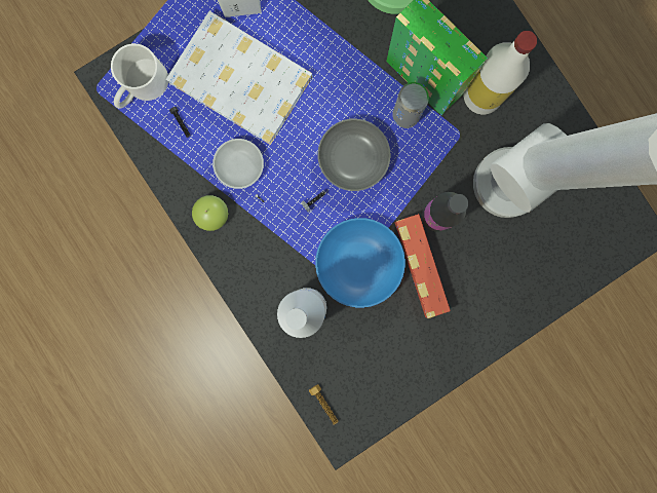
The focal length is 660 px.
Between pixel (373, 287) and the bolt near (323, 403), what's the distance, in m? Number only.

0.24

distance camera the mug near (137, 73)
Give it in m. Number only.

1.27

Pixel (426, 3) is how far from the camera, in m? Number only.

1.05

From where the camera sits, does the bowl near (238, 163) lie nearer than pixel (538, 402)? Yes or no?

yes

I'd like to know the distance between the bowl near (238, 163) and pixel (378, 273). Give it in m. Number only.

0.34

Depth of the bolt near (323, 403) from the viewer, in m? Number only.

1.23

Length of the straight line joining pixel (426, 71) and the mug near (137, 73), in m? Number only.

0.55

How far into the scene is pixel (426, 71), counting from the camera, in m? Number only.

1.13

